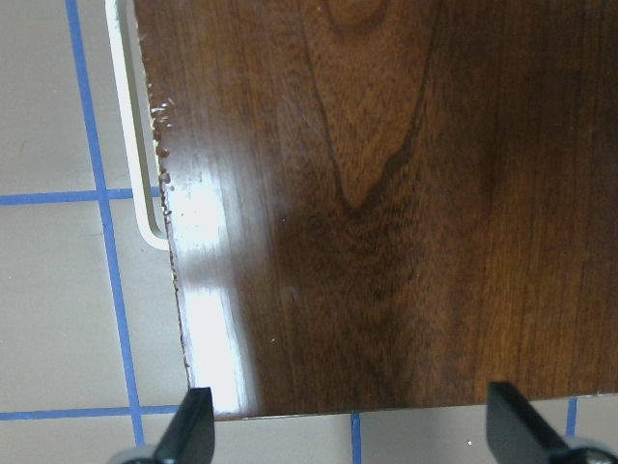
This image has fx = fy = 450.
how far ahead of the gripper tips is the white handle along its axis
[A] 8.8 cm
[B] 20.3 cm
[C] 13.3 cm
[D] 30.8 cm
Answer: C
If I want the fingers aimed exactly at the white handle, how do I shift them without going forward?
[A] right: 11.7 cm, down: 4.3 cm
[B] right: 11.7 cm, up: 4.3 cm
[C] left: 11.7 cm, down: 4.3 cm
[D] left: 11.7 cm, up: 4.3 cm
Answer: D
